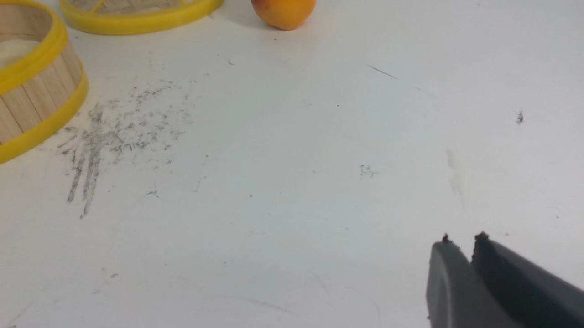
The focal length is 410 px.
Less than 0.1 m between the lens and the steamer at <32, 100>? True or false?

False

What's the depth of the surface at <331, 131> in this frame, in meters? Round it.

0.34 m

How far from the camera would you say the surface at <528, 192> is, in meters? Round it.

0.28 m

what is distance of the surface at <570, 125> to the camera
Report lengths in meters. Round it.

0.33 m

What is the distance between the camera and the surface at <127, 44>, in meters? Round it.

0.48 m

